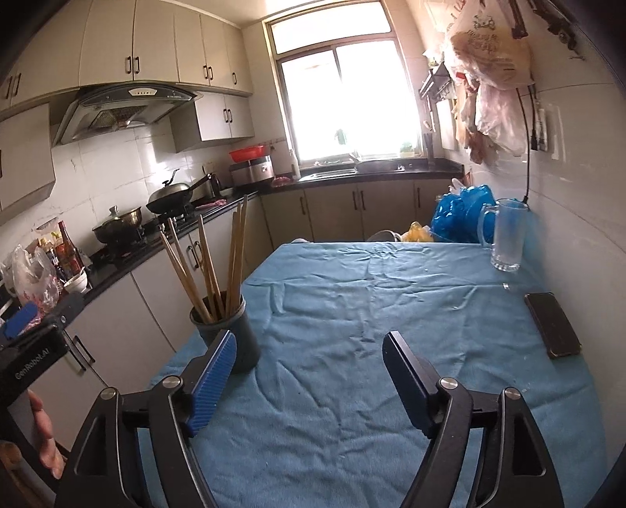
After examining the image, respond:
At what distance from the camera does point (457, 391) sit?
2.52 inches

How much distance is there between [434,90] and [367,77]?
27.32 inches

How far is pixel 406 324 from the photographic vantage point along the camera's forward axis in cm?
35.4

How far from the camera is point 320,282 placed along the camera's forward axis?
20.23 inches

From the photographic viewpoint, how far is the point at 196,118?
1326mm

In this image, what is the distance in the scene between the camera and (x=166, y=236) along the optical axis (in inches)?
40.55

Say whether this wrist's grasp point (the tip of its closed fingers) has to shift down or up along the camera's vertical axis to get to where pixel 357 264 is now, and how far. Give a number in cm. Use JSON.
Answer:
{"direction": "up", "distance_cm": 5.0}

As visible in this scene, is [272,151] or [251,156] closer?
[251,156]

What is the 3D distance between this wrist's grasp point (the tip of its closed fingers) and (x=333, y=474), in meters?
0.177

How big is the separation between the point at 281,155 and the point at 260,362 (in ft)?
6.891

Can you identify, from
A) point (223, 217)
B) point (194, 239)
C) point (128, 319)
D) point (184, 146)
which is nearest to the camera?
point (128, 319)

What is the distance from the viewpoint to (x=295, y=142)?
80.25 inches

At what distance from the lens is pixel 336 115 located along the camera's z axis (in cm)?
180.5

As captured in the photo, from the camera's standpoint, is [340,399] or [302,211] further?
[302,211]

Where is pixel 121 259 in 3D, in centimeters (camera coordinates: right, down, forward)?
(-84.7, -4.7, 84.6)

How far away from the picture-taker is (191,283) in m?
0.315

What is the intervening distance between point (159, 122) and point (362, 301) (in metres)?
1.885

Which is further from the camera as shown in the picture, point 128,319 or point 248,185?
point 248,185

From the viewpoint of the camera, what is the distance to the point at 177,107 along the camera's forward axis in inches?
44.48

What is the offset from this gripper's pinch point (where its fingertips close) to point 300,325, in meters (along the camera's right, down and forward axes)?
(-0.015, 0.058, 0.272)

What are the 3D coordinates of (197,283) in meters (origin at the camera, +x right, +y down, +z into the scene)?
(-0.587, 0.071, 1.175)

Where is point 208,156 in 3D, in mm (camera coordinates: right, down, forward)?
(-891, -1012, 1845)

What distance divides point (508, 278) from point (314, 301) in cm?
42.6

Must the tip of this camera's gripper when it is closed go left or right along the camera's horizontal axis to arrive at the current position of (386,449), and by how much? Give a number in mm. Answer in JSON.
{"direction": "right", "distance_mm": 81}

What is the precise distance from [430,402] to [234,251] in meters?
0.303

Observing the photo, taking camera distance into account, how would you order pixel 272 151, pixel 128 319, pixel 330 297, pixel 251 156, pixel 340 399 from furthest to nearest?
pixel 272 151, pixel 251 156, pixel 128 319, pixel 330 297, pixel 340 399

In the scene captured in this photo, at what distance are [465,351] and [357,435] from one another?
0.192 metres
